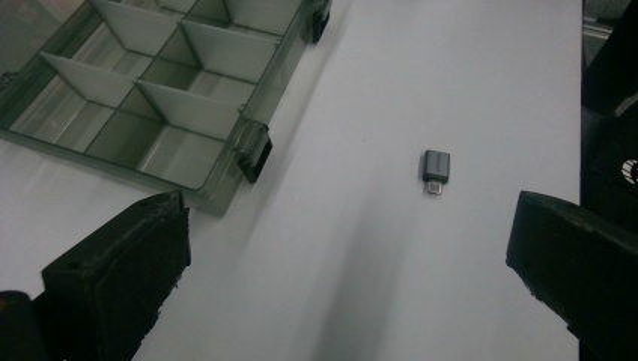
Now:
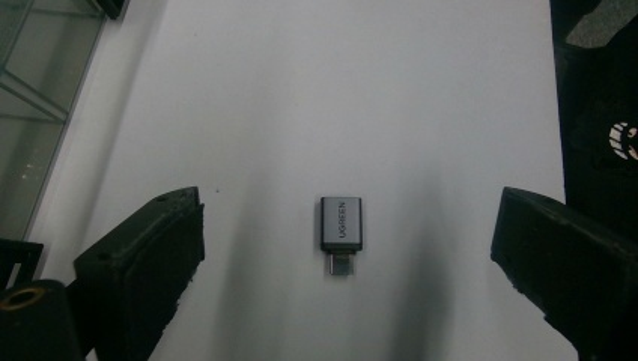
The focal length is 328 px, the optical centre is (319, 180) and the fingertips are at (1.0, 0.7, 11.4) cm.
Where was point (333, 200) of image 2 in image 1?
[433, 152]
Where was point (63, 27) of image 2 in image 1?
[278, 45]
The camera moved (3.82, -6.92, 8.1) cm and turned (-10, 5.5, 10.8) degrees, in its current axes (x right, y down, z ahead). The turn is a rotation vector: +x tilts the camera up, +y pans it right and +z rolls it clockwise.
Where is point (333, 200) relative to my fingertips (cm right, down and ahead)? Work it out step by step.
Match in image 1: (433, 152)
Lens distortion: small
With the camera's turn undone = (433, 152) rotated by (10, -5.5, -10.8) degrees = (390, 76)
Parallax in y = 76 - 200 = -124 px
Pixels from centre = 76 - 180 = -104 px
Depth = (focal length * move down - pixels from centre * move ahead) / parallax = (328 * (-6.92) - (-104) * 8.1) / (-124) = (-2269.76 - (-842.4)) / (-124) = -1427.36 / (-124) = 11.5 cm
Right of the camera = (x - centre x) * depth / focal length = (333 - 319) * 11.5 / 328 = 0.5 cm
Down from the camera = (y - centre y) * depth / focal length = (200 - 180) * 11.5 / 328 = 0.7 cm
From the fingertips = (right, down, depth) - fingertips = (0.5, 0.7, 11.5) - (1.0, 0.7, 11.4) = (-0.5, 0.0, 0.1) cm
Is that point where the fingertips would close? yes
